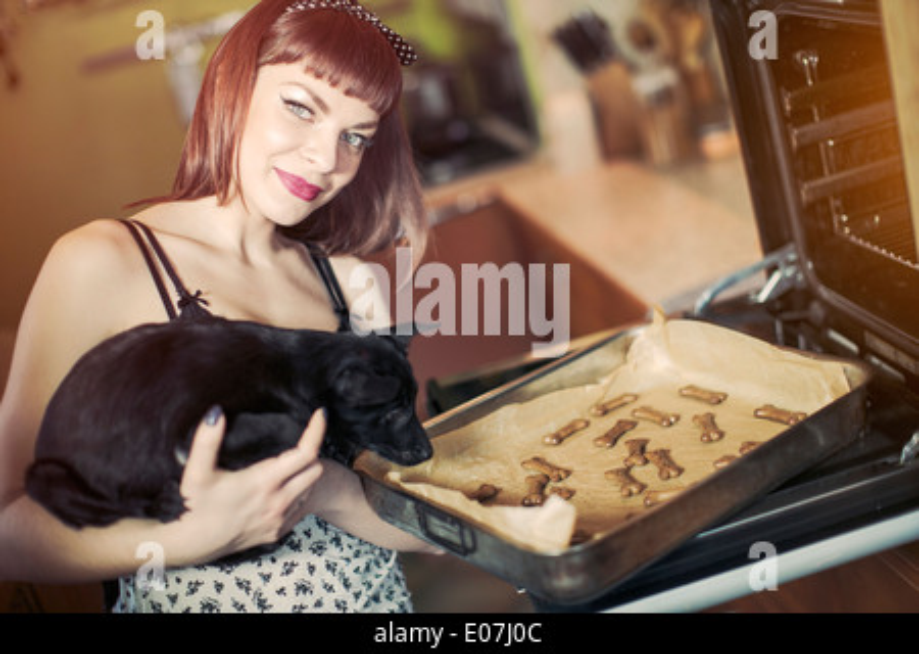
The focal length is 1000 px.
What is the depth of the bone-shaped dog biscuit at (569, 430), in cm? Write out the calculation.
Endpoints: (545, 444), (587, 419)
Actual span ≈ 5.6 cm
Apparent span = √((587 − 545)² + (444 − 419)²) = 49 px
Depth = focal length × actual span ÷ apparent span = 1000 × 5.6 ÷ 49 = 114.3 cm
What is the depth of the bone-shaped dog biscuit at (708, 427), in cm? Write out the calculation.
Endpoints: (702, 413), (715, 442)
Actual span ≈ 3.5 cm
Apparent span = √((715 − 702)² + (442 − 413)²) = 32 px
Depth = focal length × actual span ÷ apparent span = 1000 × 3.5 ÷ 32 = 109.4 cm
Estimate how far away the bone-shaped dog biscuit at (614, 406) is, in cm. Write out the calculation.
Endpoints: (590, 413), (637, 395)
Actual span ≈ 5.9 cm
Apparent span = √((637 − 590)² + (413 − 395)²) = 50 px
Depth = focal length × actual span ÷ apparent span = 1000 × 5.9 ÷ 50 = 118.0 cm
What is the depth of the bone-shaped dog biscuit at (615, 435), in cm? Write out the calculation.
Endpoints: (599, 447), (632, 420)
Actual span ≈ 4.8 cm
Apparent span = √((632 − 599)² + (447 − 420)²) = 43 px
Depth = focal length × actual span ÷ apparent span = 1000 × 4.8 ÷ 43 = 111.6 cm
